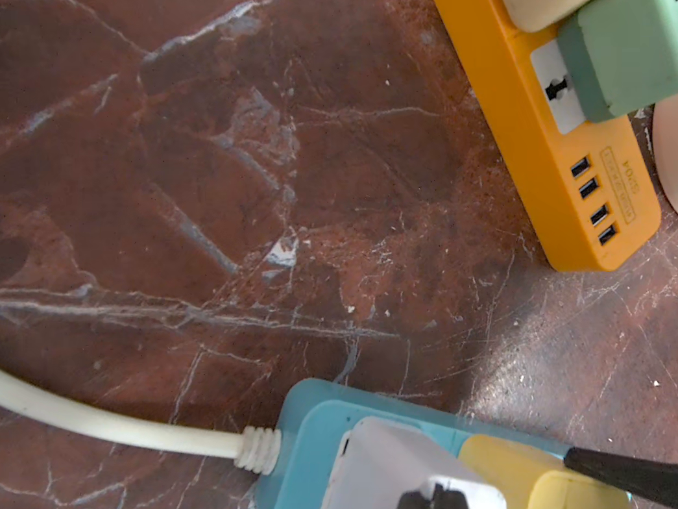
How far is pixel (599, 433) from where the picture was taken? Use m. 0.207 m
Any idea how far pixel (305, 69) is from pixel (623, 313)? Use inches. 7.7 in
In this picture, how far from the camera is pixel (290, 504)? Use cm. 13.9 cm
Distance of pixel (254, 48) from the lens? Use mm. 170 mm
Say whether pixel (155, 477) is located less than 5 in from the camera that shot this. No
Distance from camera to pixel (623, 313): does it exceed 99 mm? Yes
